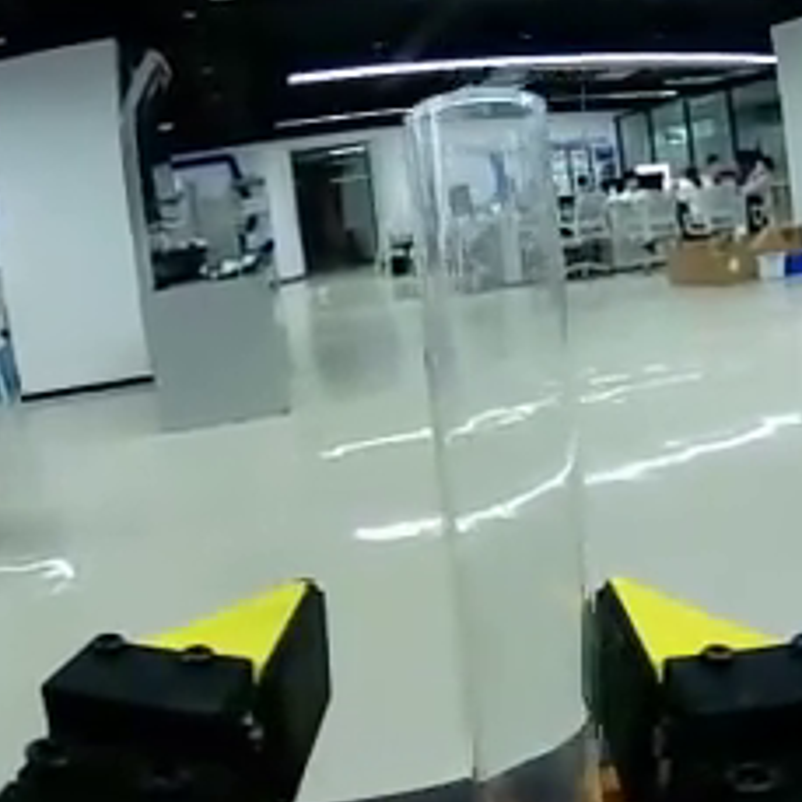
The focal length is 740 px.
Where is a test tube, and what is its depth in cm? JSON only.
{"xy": [499, 362], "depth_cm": 10.2}
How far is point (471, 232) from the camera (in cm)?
10.1
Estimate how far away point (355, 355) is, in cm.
476.0
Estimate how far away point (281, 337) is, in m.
3.593
